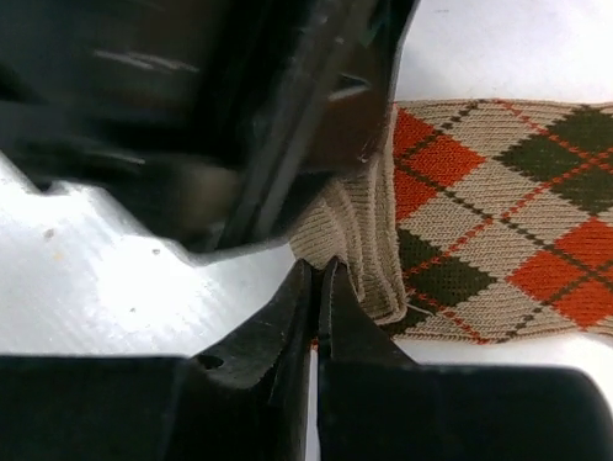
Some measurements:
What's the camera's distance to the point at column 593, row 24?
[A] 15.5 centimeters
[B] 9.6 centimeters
A
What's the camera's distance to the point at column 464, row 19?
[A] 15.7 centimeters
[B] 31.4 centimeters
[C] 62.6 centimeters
A
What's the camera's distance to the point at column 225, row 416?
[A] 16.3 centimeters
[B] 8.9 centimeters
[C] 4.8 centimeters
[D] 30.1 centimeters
C
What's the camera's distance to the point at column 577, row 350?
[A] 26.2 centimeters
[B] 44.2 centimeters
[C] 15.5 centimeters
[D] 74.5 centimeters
C
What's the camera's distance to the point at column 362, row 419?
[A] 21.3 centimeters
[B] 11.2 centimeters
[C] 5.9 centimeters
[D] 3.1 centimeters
D
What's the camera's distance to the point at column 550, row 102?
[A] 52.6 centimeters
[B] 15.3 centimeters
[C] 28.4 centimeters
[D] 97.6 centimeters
B
